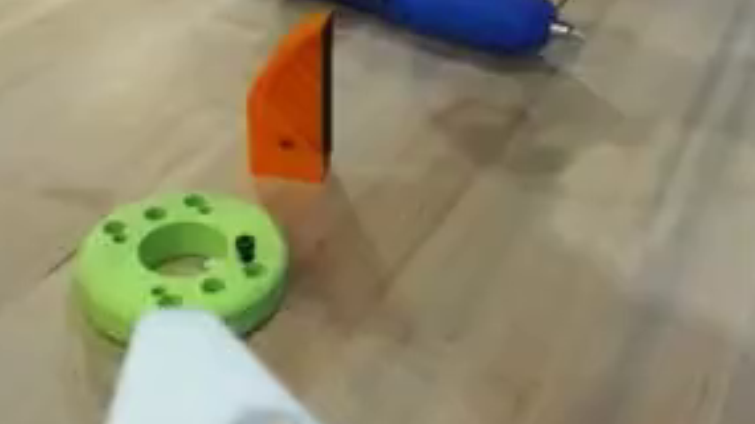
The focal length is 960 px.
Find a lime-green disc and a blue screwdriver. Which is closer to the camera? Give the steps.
Lime-green disc: at (186, 250), depth ~ 43.3 cm
Blue screwdriver: at (475, 9), depth ~ 58.9 cm
Comparison: 43.3 < 58.9
Answer: lime-green disc
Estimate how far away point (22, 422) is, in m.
0.360
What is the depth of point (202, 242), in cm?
43.1
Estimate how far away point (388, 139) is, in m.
0.529
